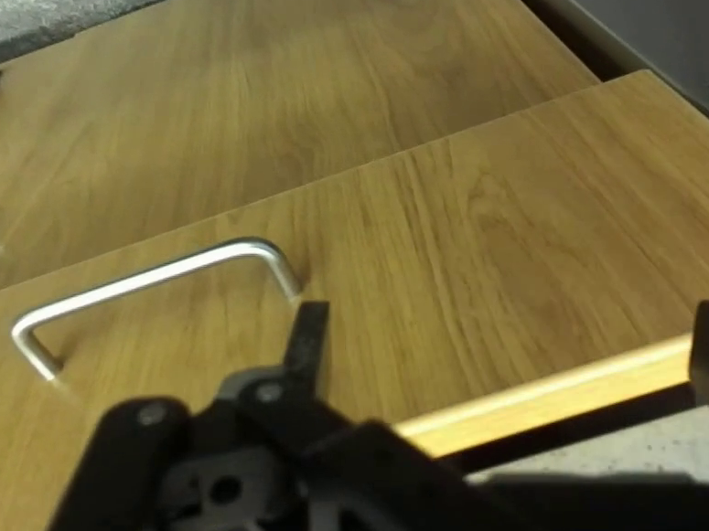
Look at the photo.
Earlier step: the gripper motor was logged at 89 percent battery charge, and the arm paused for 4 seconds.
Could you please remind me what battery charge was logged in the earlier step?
The logged battery charge was 89 percent.
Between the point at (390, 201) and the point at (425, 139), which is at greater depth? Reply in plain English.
The point at (425, 139) is further away.
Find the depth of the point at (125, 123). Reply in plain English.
511 mm.
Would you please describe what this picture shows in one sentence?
The picture shows a black gripper in front of wood-grain furniture fronts, one of which has a curved metal bar handle.
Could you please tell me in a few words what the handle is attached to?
A wooden front panel
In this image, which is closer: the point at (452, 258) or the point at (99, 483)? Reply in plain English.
The point at (99, 483) sits closer.
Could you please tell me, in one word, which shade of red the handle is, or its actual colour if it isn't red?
Silver
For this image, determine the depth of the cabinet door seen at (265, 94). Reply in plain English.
The camera is 467 mm from the cabinet door seen at (265, 94).
